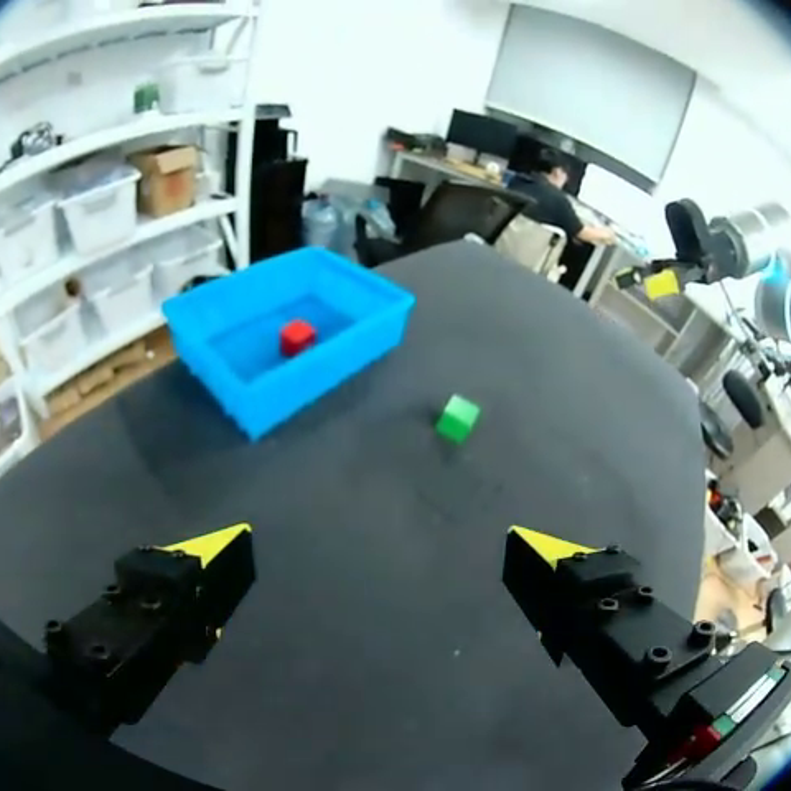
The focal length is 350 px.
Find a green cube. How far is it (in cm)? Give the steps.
Position in the image: (458, 421)
Edges: (446, 440), (467, 399)
Size in the image = √((467 − 446)² + (440 − 399)²) = 46 px
Real size ≈ 4.6 cm
Distance = focal length × real size ÷ size in the image = 350 × 4.6 ÷ 46 = 35.0 cm
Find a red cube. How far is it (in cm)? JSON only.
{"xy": [295, 338], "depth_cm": 35.6}
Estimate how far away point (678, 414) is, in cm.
48.4
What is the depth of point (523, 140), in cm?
204.4
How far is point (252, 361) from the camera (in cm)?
36.4
